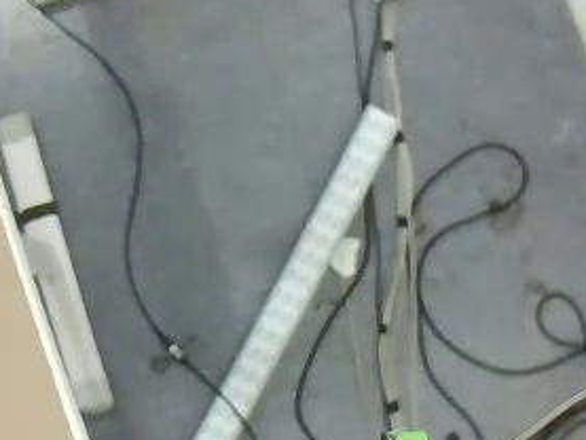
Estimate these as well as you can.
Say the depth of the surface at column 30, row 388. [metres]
Somewhere near 0.372 metres.
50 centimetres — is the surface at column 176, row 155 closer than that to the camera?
no
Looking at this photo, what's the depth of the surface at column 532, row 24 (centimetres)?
About 136.2 centimetres from the camera.
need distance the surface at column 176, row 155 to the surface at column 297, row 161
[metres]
I'd say 0.202 metres.
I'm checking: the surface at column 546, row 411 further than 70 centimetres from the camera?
yes
